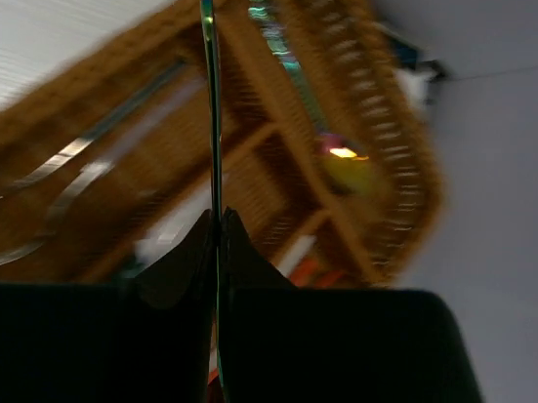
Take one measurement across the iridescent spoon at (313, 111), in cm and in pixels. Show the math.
Physical span ≈ 20.8 cm
Endpoints: (249, 6), (364, 194)
Span in pixels = √((364 − 249)² + (194 − 6)²) = 220 px
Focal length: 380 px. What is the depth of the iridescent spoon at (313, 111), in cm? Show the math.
Depth = focal length × physical span / span in pixels = 380 × 20.8 / 220 = 35.9 cm
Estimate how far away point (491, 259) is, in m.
0.41
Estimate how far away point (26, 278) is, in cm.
25.6
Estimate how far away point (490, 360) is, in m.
0.39
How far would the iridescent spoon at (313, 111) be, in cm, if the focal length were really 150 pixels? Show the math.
Depth = focal length × physical span / span in pixels = 150 × 20.8 / 220 = 14.2 cm
